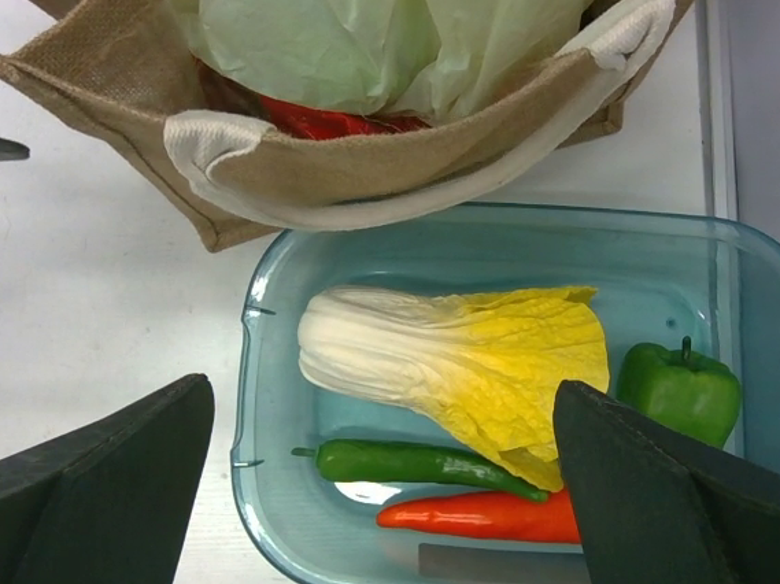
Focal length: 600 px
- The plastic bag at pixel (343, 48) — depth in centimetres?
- Around 28.0 centimetres.
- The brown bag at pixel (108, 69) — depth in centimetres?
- Around 25.3 centimetres.
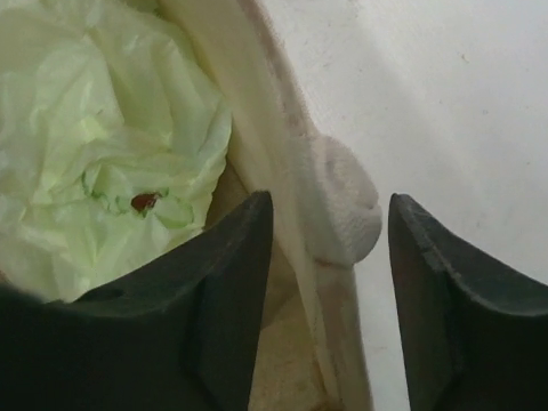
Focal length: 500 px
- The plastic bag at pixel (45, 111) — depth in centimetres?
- Around 23.2 centimetres.
